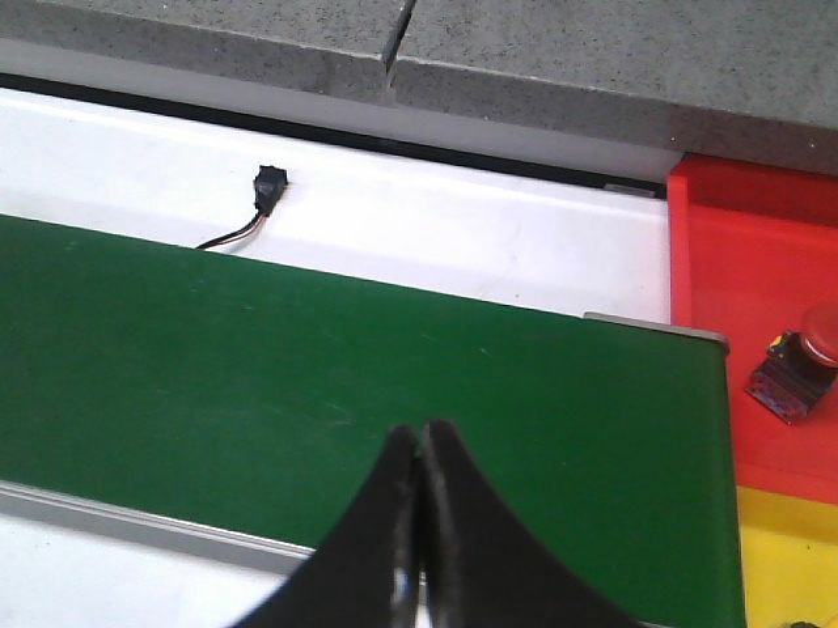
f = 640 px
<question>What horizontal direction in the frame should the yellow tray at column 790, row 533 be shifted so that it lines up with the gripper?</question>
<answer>Left</answer>
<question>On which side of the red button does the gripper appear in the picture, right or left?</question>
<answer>Left</answer>
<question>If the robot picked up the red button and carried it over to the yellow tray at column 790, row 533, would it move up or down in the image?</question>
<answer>Down</answer>
